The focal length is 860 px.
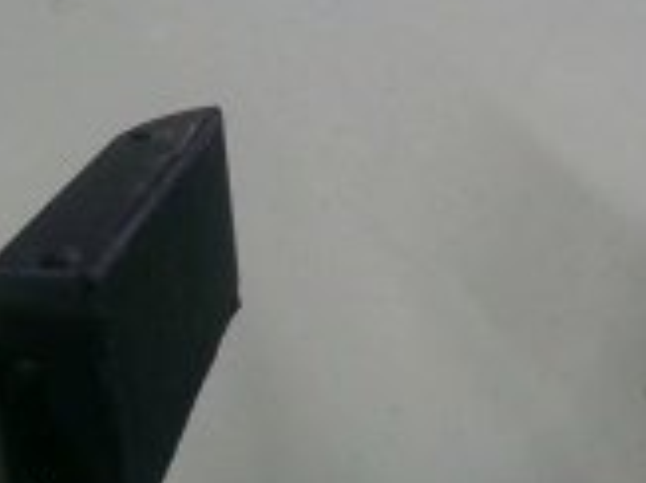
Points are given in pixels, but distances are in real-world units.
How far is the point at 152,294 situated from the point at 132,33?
0.141 meters

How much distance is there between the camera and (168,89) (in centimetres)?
19.5

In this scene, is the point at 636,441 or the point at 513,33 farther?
the point at 513,33

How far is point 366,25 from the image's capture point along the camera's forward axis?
0.178m

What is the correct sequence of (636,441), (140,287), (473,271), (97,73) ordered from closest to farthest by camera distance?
(140,287) < (636,441) < (473,271) < (97,73)

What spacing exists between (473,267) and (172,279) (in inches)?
2.80

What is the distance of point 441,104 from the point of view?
16.2cm

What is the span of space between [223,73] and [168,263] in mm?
112

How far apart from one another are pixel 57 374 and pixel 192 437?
83 millimetres

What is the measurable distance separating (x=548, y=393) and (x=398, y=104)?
0.065 metres

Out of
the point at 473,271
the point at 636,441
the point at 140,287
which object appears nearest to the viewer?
the point at 140,287

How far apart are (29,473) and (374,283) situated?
0.271 feet

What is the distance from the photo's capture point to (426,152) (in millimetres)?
159

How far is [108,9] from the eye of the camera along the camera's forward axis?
216mm

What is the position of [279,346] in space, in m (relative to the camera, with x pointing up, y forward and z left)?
(-0.018, 0.154, 0.007)

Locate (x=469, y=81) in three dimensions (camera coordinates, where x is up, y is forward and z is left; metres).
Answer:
(0.031, 0.161, -0.028)

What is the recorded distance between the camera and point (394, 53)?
0.564 ft

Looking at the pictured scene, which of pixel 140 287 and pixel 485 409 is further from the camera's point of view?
pixel 485 409

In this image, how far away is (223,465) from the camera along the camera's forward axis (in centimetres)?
14.9

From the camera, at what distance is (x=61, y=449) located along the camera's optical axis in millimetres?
77

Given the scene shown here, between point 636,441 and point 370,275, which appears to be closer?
point 636,441

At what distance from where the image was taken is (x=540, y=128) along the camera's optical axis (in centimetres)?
15.0

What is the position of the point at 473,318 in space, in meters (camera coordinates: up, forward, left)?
(-0.013, 0.141, -0.025)
